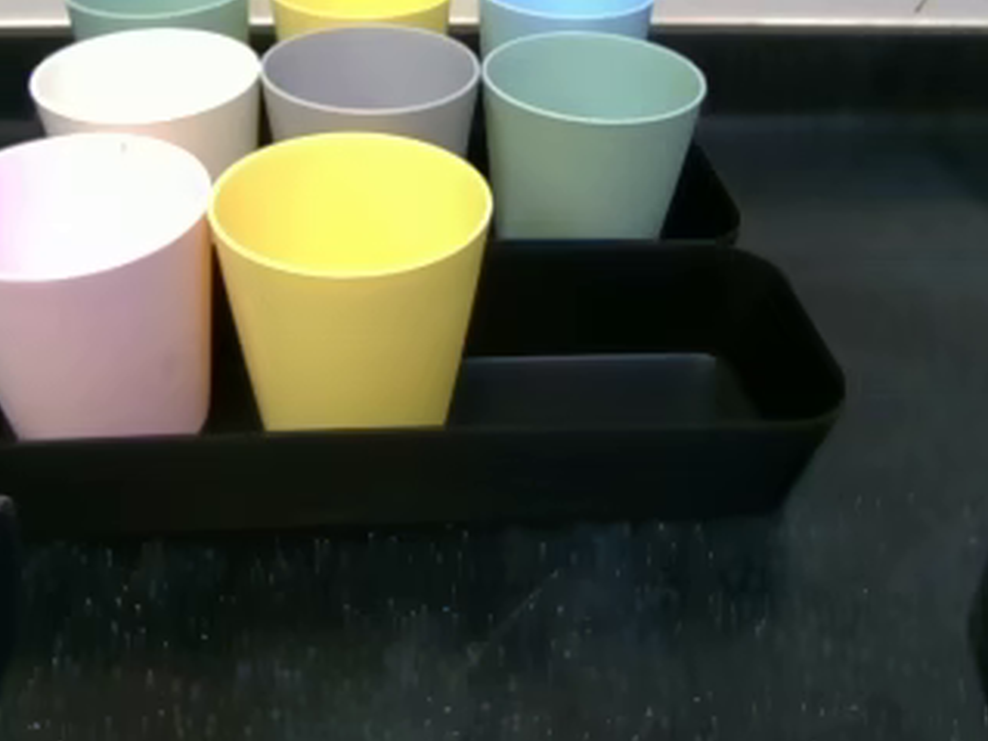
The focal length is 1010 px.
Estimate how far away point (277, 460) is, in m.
0.27
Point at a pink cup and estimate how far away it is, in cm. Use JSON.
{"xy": [72, 283], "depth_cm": 23.7}
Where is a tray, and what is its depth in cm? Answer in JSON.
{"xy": [720, 429], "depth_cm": 26.5}
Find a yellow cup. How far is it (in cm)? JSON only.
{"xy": [354, 280], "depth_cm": 23.9}
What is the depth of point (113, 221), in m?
0.30
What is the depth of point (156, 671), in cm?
25.0
